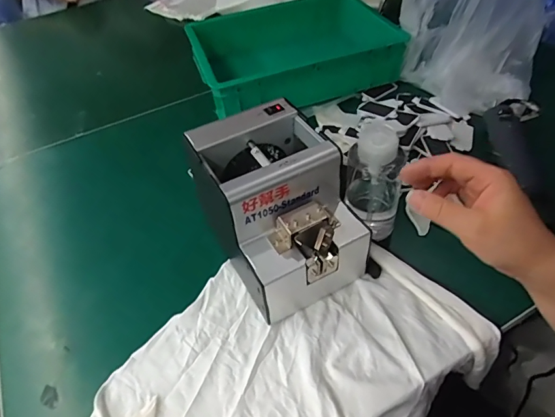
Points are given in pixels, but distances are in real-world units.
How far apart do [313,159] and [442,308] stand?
0.671 ft

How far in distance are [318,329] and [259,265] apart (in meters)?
0.096

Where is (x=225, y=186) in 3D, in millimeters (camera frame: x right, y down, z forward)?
(-48, -20, 384)

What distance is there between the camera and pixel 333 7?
0.825 meters

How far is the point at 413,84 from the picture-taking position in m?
0.707

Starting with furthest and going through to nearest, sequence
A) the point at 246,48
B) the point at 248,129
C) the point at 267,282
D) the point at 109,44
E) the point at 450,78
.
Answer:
the point at 109,44
the point at 246,48
the point at 450,78
the point at 248,129
the point at 267,282

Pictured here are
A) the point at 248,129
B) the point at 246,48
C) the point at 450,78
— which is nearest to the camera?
the point at 248,129

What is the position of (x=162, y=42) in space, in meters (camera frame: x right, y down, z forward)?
(-0.278, -0.399, 1.008)

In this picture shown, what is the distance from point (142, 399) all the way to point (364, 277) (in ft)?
0.854

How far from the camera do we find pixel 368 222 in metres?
0.509

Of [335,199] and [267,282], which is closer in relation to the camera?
[267,282]

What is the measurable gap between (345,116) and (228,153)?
291 mm

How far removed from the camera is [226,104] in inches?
25.82

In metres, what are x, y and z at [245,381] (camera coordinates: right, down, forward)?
(-0.031, 0.168, 0.407)

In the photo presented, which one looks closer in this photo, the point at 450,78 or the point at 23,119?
the point at 450,78

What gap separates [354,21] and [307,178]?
511mm

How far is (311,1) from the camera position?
2.683ft

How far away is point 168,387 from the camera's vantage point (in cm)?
40.8

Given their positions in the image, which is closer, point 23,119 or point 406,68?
point 406,68

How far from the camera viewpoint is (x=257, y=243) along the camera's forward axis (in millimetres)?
419

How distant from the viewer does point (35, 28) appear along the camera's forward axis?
1122 millimetres

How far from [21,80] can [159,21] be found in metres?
0.457

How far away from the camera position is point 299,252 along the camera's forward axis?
0.407 m
